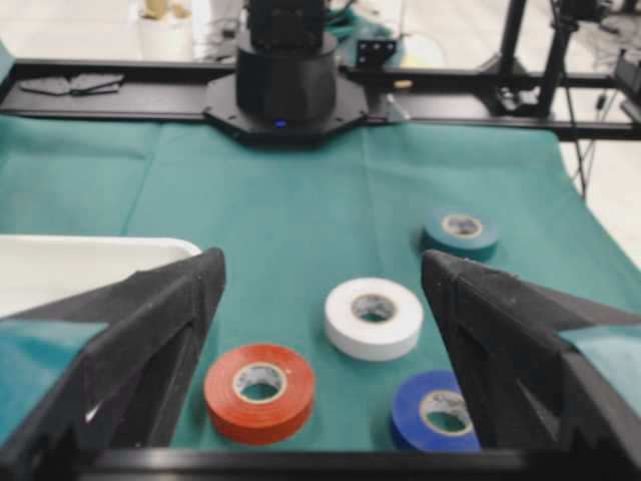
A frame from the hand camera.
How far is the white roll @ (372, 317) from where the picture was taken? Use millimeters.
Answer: About 520 mm
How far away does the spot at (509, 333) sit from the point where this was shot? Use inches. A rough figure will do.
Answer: About 4 in
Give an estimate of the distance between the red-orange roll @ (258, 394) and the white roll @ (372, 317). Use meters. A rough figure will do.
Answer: About 0.12 m
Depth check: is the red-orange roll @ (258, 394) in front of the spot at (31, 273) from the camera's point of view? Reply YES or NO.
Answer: YES
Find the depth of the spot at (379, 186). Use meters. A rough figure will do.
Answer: About 0.70 m
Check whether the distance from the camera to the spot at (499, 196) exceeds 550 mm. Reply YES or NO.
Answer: YES
